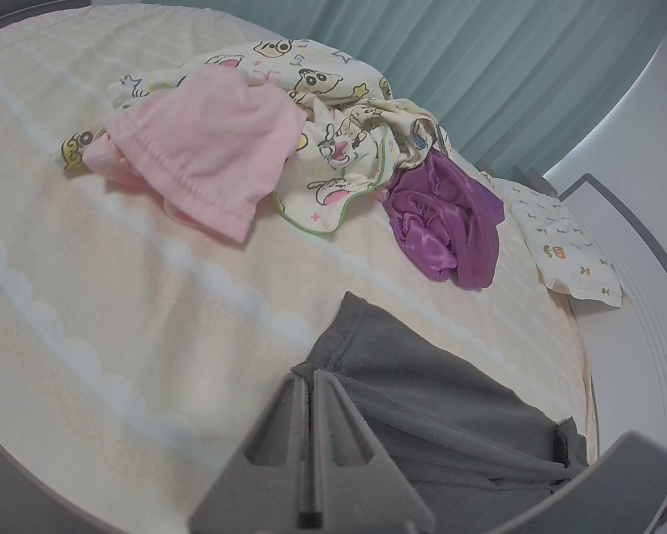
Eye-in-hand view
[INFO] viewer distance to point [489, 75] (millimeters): 894
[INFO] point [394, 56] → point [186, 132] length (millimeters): 1426
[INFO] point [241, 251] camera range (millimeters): 142
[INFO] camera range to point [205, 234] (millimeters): 133
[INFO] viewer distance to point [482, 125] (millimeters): 1103
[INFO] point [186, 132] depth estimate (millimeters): 106
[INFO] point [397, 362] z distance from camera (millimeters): 132
